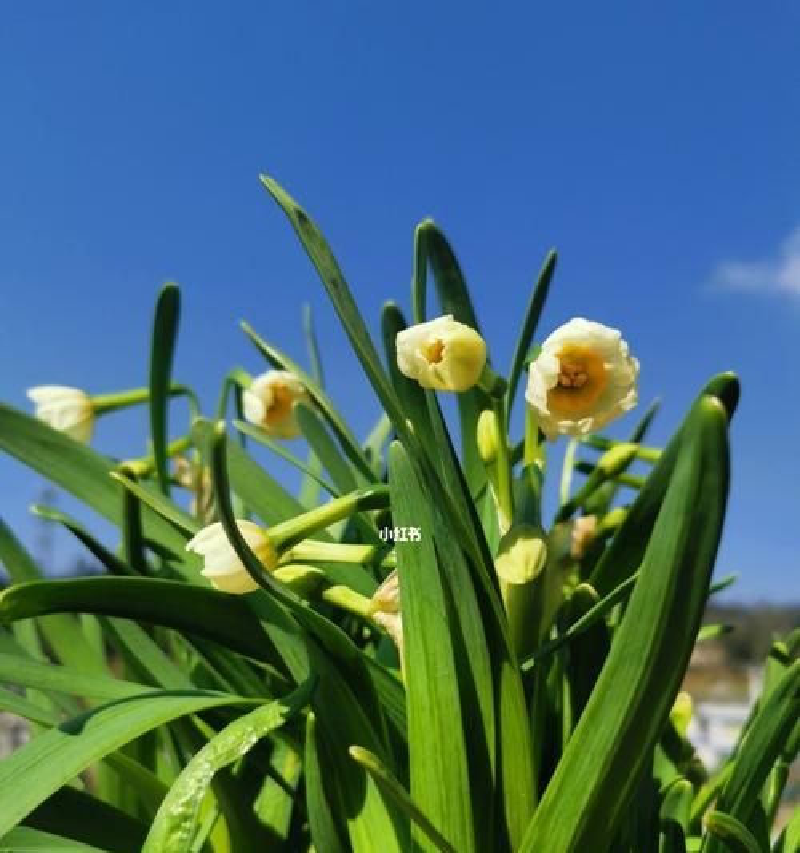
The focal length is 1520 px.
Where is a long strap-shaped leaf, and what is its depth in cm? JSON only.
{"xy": [431, 671], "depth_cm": 47.2}
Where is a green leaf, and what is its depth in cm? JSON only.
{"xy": [644, 650], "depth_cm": 42.5}
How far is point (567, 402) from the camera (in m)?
0.52
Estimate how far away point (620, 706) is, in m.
0.43
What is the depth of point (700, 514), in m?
0.41
